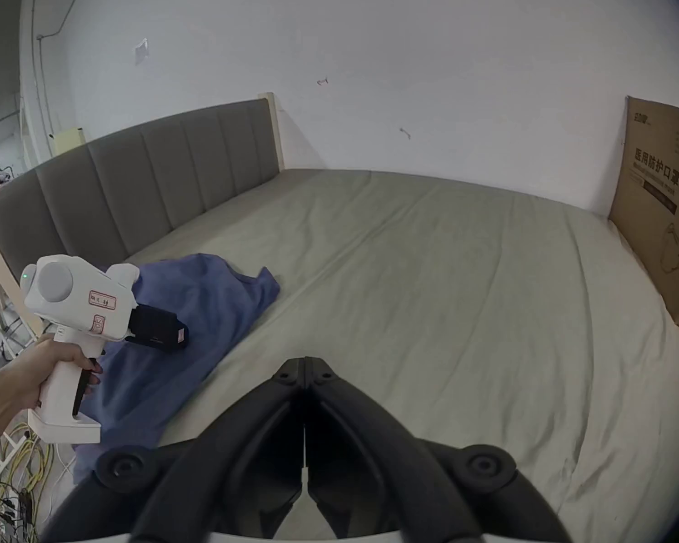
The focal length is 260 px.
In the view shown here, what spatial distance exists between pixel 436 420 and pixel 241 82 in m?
1.414

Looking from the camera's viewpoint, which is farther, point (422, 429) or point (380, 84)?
point (380, 84)

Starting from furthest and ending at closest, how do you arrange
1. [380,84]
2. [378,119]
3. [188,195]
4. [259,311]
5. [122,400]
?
[378,119] → [380,84] → [188,195] → [259,311] → [122,400]

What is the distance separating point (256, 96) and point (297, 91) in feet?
0.767

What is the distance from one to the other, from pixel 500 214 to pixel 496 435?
1.998 ft

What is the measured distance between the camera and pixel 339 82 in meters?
0.840

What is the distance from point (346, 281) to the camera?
44.7 cm

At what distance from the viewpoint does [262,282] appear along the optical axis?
431 mm

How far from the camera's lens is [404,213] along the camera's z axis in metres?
0.659

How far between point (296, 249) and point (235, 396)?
33.3 cm

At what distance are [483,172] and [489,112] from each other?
0.736 ft

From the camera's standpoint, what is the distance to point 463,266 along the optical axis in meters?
0.462

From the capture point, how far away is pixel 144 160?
534 millimetres

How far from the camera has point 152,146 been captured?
0.544m

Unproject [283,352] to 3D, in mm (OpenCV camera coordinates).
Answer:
(-73, 110, 332)

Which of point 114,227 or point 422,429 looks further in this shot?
point 114,227

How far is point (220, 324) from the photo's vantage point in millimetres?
363

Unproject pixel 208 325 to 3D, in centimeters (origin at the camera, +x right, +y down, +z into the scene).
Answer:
(-20.0, 8.7, 36.1)

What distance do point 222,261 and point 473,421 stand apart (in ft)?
1.615

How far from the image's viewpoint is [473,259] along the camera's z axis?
47.9cm

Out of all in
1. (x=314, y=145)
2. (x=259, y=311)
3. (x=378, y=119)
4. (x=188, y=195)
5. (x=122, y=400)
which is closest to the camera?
(x=122, y=400)

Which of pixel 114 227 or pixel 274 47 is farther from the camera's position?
pixel 274 47

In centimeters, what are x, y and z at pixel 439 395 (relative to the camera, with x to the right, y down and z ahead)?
(12.0, 14.5, 27.1)
